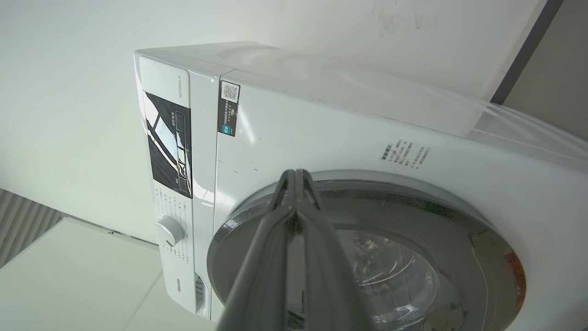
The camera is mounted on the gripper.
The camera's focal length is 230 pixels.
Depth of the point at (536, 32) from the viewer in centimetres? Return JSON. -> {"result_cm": 62.1}
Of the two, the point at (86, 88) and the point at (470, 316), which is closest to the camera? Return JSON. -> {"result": "point at (470, 316)"}
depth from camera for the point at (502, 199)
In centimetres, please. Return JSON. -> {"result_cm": 27.4}
